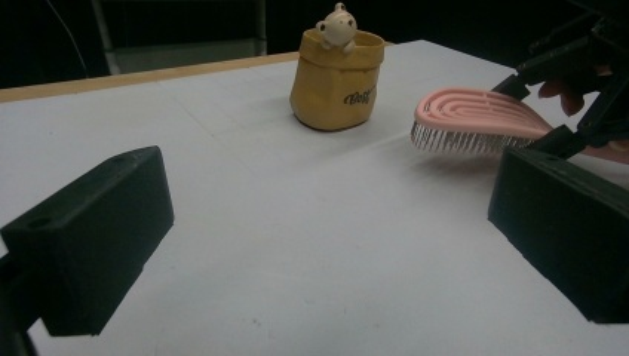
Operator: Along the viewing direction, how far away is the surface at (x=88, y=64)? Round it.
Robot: 138 cm.
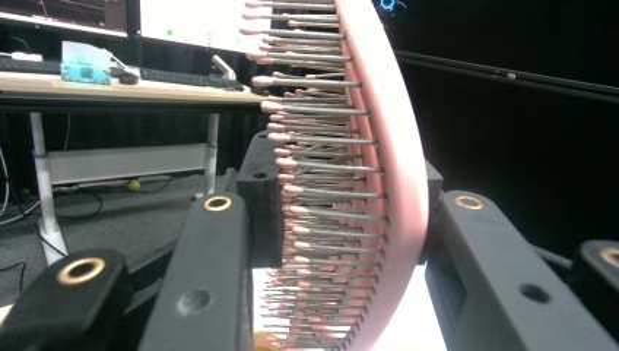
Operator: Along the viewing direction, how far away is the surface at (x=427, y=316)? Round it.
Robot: 43 cm.
